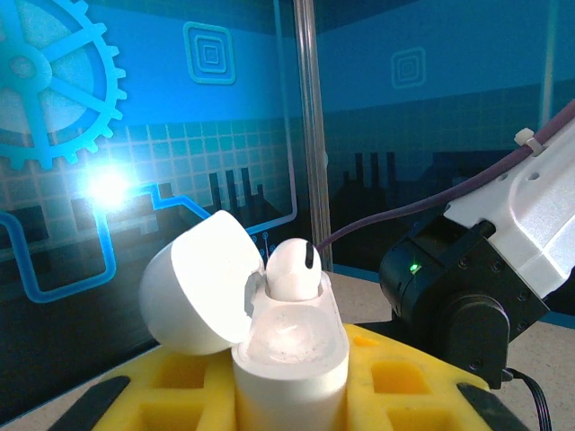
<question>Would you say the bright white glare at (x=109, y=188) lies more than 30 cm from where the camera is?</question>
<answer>yes</answer>
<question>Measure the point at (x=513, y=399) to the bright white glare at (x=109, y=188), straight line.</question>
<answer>Straight line: 67.6 cm.</answer>
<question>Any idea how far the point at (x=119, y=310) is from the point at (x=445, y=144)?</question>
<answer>It comes to 70.7 cm.</answer>
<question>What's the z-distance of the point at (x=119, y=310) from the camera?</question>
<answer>It's roughly 62.2 cm from the lens.</answer>
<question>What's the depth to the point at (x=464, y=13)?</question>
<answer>That's 64.1 cm.</answer>
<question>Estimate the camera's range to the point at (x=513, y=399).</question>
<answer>Maybe 44.5 cm.</answer>
